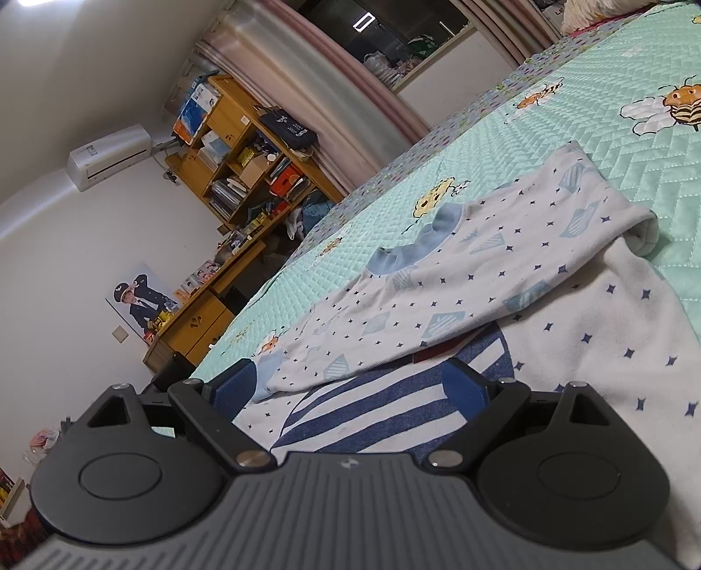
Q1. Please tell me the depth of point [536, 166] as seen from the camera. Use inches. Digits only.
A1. 10.0

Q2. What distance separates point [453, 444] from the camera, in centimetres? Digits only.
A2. 6.1

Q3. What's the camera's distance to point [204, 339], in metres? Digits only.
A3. 1.624

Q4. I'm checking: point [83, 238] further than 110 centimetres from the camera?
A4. yes

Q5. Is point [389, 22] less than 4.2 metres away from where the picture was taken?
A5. yes

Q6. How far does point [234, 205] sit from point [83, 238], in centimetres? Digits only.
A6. 130.6

